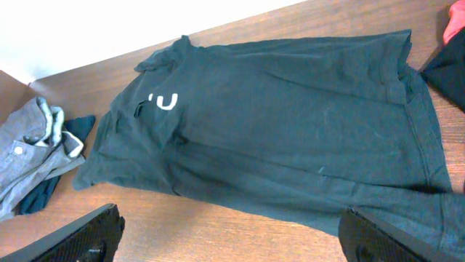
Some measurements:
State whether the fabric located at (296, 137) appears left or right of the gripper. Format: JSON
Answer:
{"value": "right"}
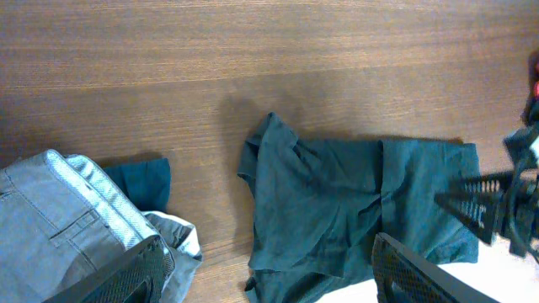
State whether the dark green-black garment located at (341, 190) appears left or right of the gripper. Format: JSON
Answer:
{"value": "right"}
